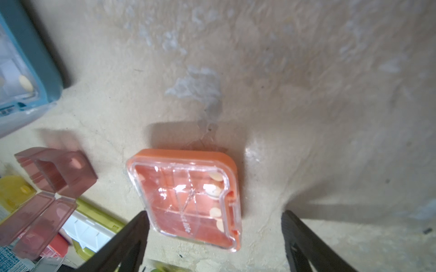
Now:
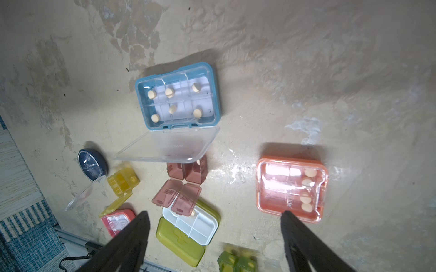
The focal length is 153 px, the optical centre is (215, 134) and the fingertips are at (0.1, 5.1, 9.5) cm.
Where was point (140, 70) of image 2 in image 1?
out of view
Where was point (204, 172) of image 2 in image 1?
[80, 179]
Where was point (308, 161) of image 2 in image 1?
[205, 155]
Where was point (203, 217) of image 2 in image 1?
[107, 237]
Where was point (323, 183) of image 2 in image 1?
[230, 194]
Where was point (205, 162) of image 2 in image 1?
[85, 163]
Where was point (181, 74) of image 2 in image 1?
out of view
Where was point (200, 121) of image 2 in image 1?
[31, 97]
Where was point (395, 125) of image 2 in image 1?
[355, 66]
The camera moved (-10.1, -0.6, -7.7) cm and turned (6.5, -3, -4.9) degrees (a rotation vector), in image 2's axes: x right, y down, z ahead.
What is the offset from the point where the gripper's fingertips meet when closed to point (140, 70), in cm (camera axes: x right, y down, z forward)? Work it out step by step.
Match in image 1: out of view, so can't triangulate
Depth by eye: about 21.8 cm
Right of the camera: about -10.6 cm
Down from the camera: about -8.6 cm
Offset = (right, down, depth) - fingertips = (-10.6, -8.6, 21.8) - (0.1, 5.1, 9.5) = (-10.7, -13.7, 12.3) cm
Would closing now pinch that exact spot? no
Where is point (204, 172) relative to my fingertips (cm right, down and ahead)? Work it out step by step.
Match in image 1: (80, 179)
Lens distortion: small
Corrected for the turn = (80, 179) rotated by (-6.5, 3, 4.9) degrees = (85, 185)
Parallax in x = 85 - 204 = -119 px
Pixels from centre = 85 - 215 = -130 px
Depth = (focal length * move right - pixels from centre * move ahead) / parallax = (153 * (-10.1) - (-130) * (-7.7)) / (-119) = (-1545.3 - 1001) / (-119) = -2546.3 / (-119) = 21.4 cm
Right of the camera: about -1.6 cm
Down from the camera: about 4.9 cm
Offset = (right, down, depth) - fingertips = (-1.6, 4.9, 21.4) - (0.1, 5.1, 9.5) = (-1.7, -0.2, 11.9) cm
Would closing now pinch that exact spot? no
